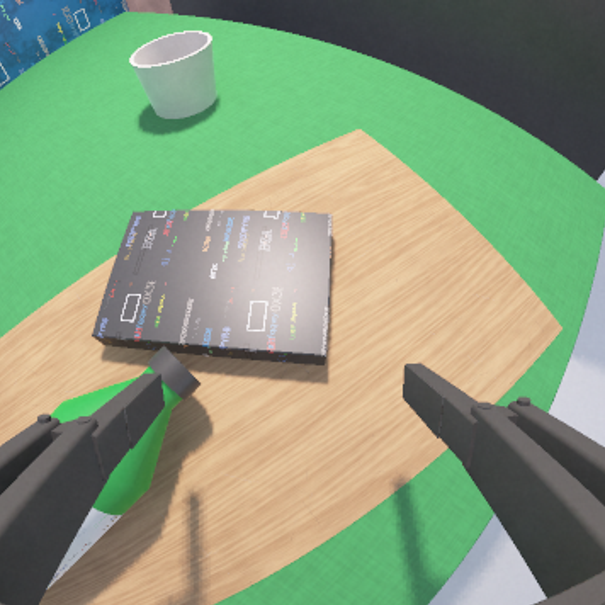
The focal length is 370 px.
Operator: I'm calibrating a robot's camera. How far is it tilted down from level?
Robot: 64°
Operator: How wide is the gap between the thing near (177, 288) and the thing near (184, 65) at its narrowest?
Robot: 150 millimeters
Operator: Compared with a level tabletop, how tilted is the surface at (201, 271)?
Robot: 0°
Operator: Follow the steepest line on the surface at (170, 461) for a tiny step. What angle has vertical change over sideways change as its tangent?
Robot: 0°
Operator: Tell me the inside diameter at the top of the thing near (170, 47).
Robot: 80 millimeters
